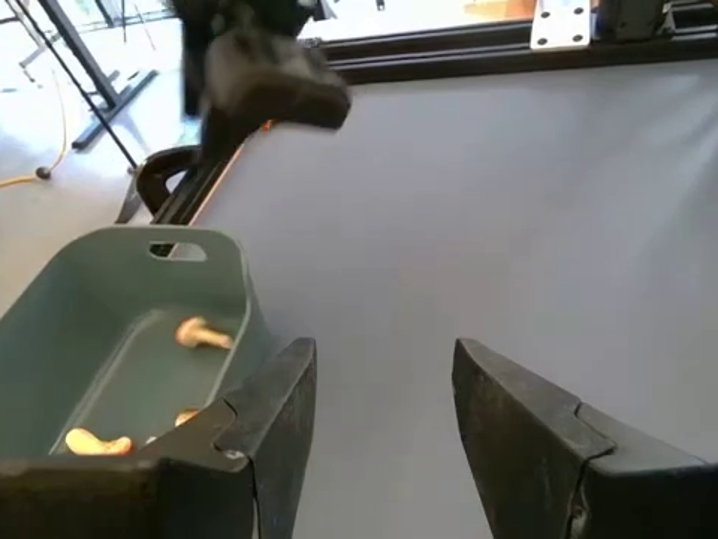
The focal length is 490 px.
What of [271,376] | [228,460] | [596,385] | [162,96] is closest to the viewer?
[228,460]

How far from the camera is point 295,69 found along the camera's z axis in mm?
186

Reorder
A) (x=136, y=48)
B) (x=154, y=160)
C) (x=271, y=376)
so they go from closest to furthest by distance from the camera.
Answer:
(x=271, y=376) → (x=154, y=160) → (x=136, y=48)

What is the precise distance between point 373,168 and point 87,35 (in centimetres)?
368.1

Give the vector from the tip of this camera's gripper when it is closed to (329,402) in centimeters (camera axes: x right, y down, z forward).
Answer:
(-2.4, 5.6, 16.8)

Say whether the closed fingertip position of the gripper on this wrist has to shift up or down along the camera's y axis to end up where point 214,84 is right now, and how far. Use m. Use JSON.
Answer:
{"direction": "up", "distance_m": 0.088}

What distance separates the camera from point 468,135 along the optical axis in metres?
0.411

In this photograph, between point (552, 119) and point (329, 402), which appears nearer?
point (329, 402)

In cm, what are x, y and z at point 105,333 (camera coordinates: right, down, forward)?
(-17.6, 4.4, 32.9)

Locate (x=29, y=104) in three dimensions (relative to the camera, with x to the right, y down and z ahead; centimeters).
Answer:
(-201.7, -101.1, 288.5)

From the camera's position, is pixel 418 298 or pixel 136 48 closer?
pixel 418 298

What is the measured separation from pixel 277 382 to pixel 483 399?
37 millimetres

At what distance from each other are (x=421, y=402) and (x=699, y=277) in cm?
17.4

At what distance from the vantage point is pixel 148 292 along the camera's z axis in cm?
33.3

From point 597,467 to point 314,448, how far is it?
22.4 cm

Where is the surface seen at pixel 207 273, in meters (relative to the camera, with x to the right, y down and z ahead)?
(-0.096, 0.002, 0.304)

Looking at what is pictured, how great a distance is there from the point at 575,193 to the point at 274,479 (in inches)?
13.05

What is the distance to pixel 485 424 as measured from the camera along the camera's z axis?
87mm

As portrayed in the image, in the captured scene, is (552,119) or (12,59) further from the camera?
(12,59)

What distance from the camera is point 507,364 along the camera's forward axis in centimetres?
9.0

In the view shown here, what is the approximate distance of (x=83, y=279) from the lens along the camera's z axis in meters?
0.314

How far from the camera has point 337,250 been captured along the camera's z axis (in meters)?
0.356

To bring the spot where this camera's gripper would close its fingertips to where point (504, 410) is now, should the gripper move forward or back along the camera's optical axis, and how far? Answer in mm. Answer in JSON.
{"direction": "back", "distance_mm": 30}

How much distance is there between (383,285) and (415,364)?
0.065 metres

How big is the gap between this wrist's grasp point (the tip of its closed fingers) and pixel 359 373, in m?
0.181

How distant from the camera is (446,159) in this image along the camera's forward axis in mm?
396

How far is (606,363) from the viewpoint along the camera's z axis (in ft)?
0.847
